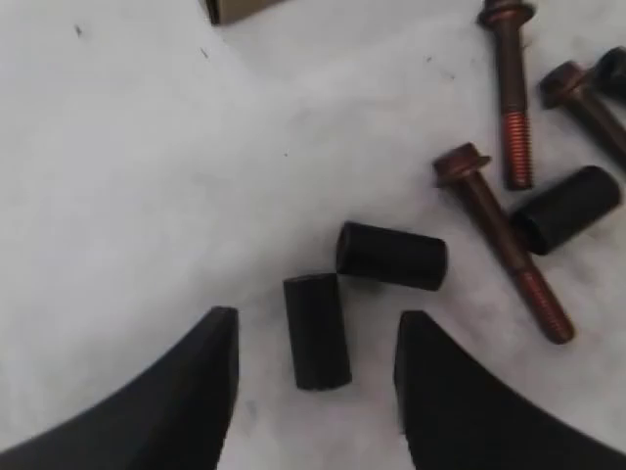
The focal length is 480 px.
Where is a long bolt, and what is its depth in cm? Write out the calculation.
Location: (504, 239)
Edge pixels: (449, 152), (574, 330)
Span in the image = √((574 − 449)² + (330 − 152)²) = 218 px
Actual span ≈ 7.3 cm
Depth = focal length × actual span ÷ span in the image = 480 × 7.3 ÷ 218 = 16.1 cm
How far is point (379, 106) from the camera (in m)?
0.176
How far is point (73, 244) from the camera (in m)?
0.158
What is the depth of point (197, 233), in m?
0.162
